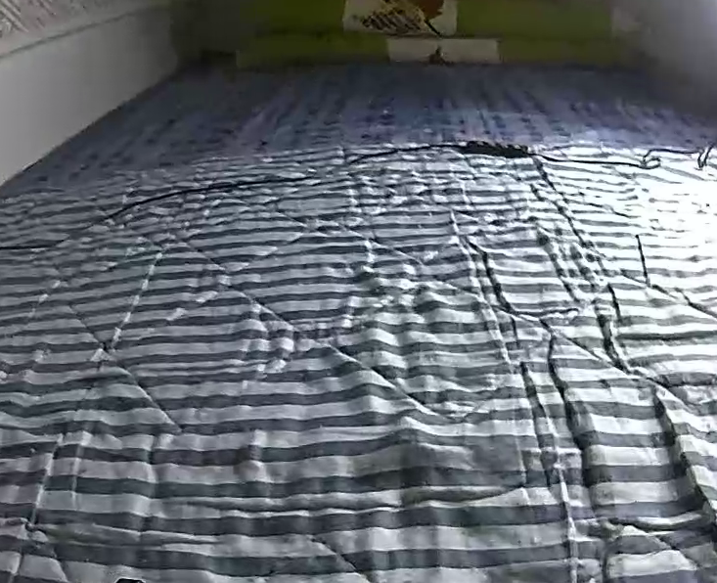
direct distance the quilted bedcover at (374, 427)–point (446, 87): 955 millimetres
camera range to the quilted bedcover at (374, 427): 341 millimetres
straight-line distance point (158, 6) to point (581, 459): 1633 millimetres
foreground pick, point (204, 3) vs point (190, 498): Point (190, 498)
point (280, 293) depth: 488 millimetres
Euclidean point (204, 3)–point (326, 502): 1934 millimetres
